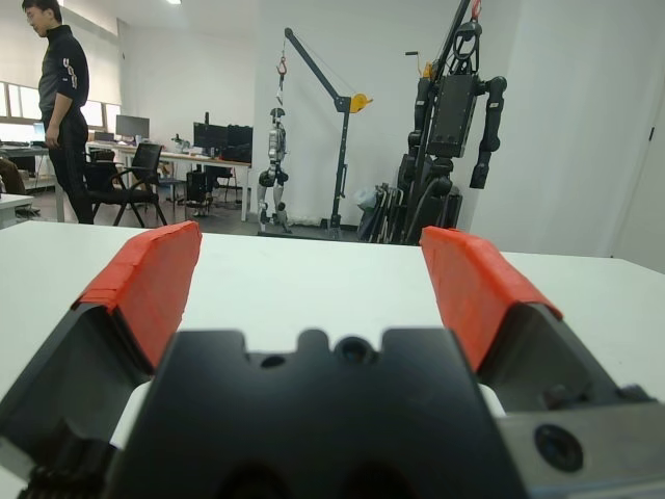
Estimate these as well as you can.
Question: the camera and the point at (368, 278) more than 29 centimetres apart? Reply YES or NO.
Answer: YES

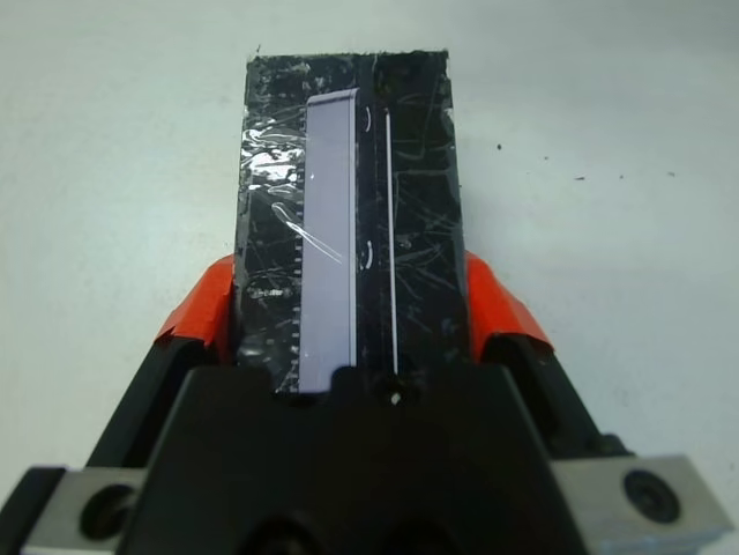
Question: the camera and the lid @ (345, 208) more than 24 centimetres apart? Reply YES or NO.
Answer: NO

